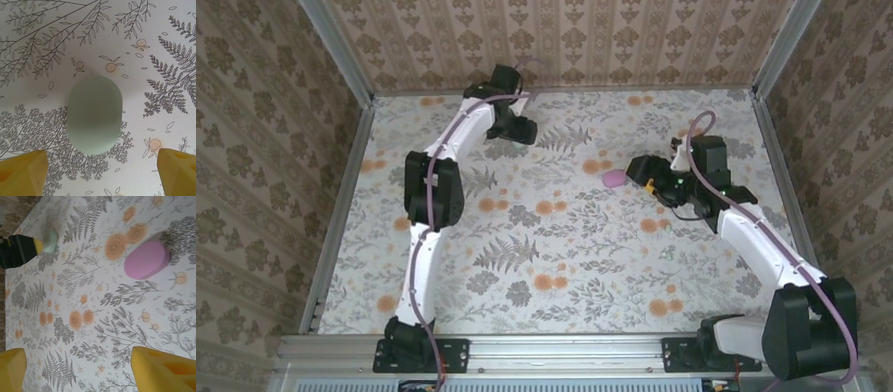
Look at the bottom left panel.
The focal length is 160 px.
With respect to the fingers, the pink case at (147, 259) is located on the right.
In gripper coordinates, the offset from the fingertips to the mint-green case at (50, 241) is 66 mm to the left, 21 mm up and 356 mm forward.
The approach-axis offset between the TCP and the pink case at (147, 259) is 138 mm.
